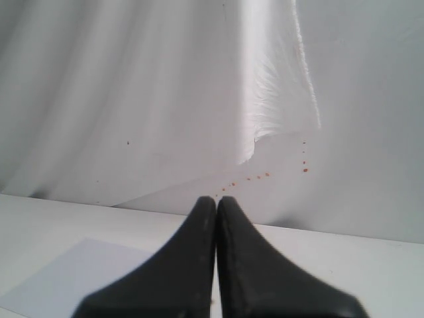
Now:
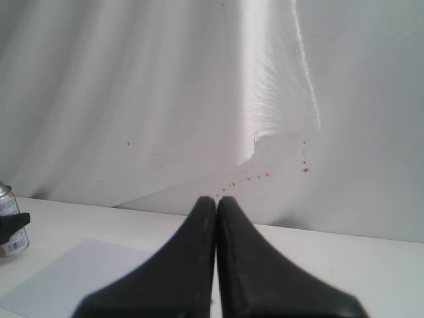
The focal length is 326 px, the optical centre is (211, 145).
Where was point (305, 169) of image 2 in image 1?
[305, 170]
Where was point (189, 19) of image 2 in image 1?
[190, 19]
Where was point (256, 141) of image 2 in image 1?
[255, 141]
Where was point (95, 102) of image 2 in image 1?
[95, 101]
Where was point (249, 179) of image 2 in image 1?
[249, 179]
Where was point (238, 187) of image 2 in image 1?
[237, 187]
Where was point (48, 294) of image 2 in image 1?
[48, 294]
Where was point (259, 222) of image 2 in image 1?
[259, 222]
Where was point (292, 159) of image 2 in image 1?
[292, 160]
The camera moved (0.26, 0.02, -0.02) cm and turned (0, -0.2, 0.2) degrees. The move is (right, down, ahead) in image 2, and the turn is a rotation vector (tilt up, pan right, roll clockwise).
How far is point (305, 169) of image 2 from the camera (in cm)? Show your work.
In image 1: (305, 170)
Lens distortion: small
Corrected for the turn = (305, 170) rotated by (0, 0.2, -0.2) degrees = (306, 170)
Disparity in x = 306 − 305 = 1 px, too small to triangulate
Depth by eye ≈ 69.2 cm
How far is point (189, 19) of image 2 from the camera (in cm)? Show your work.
In image 1: (190, 19)
Lens distortion: small
Corrected for the turn = (190, 19) rotated by (0, 0.2, -0.2) degrees = (191, 19)
Disparity in x = 191 − 189 = 2 px, too small to triangulate
Depth by eye ≈ 64.9 cm
